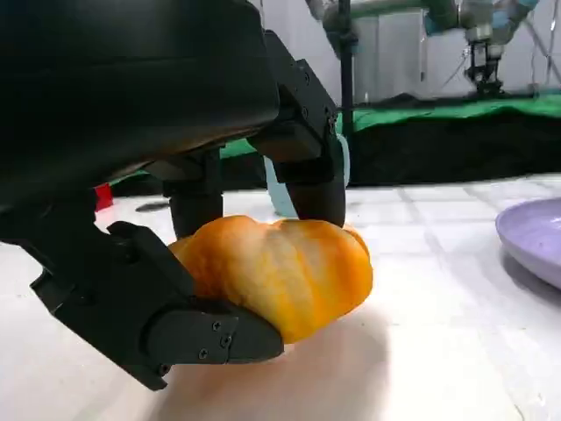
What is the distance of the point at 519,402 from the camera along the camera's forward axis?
133 millimetres

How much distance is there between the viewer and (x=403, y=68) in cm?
182.1

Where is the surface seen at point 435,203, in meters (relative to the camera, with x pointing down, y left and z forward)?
(-0.011, -0.185, 0.425)

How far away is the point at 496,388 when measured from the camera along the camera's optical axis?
0.14 meters

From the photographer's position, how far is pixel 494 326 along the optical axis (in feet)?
0.59

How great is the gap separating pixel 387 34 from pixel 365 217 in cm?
170.9

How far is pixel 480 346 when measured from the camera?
16.7cm

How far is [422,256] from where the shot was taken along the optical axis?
0.28 meters

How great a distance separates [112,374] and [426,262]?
0.723ft

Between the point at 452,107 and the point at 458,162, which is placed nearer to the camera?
the point at 458,162

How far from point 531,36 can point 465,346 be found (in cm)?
221.0

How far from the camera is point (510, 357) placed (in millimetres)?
158

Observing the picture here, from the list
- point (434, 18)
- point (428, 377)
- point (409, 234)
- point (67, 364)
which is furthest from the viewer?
point (434, 18)

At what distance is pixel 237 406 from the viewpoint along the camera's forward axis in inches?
5.69

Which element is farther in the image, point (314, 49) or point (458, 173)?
point (314, 49)

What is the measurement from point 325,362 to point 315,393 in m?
0.02

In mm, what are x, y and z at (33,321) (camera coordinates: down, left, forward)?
(74, 168, 229)

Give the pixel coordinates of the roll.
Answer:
(280, 273)
